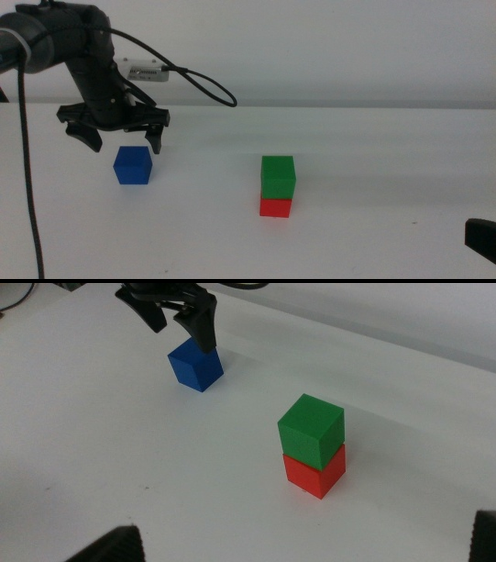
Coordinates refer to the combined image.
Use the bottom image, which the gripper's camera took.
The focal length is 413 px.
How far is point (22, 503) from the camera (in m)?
0.51
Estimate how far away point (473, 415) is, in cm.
53.0
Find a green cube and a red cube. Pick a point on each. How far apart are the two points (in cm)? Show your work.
Green cube: at (312, 429), depth: about 40.3 cm
Red cube: at (313, 474), depth: about 44.4 cm
Offset in the image plane: about 4.6 cm
Depth offset = 44.4 - 40.3 = 4.1 cm
Total distance = sqrt(offset in the image plane^2 + depth offset^2) = sqrt(4.6^2 + 4.1^2) = 6.2 cm
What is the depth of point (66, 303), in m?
0.82
